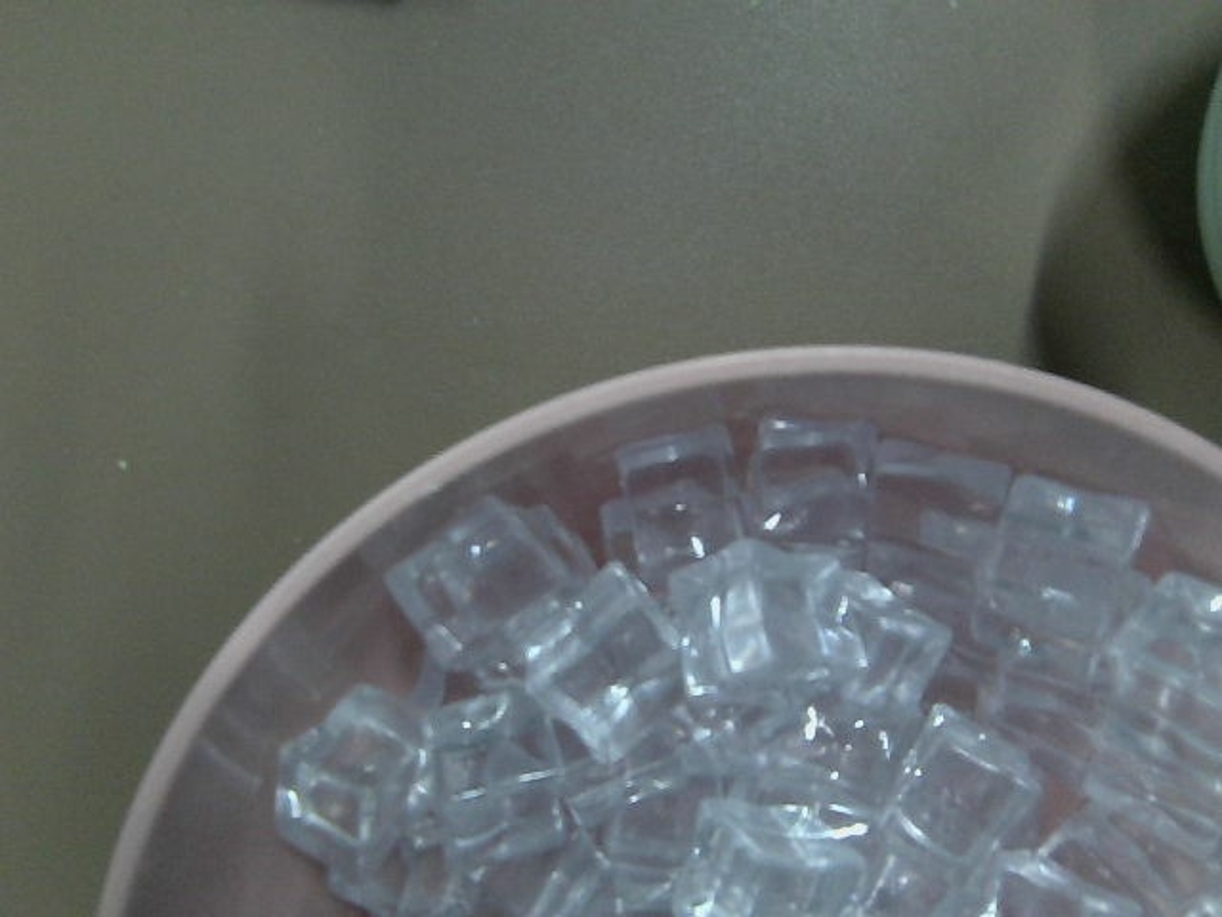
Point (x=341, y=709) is 5.8cm above the table.
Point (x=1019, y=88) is 0.0cm above the table.
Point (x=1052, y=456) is 6.8cm above the table.
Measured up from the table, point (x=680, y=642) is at 5.7cm.
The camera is 21.1cm above the table.
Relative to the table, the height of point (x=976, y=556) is 5.7cm.
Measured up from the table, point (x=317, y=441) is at 0.0cm.
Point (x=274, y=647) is 7.4cm above the table.
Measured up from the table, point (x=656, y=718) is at 5.5cm.
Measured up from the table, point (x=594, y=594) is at 5.7cm.
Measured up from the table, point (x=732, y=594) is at 5.9cm.
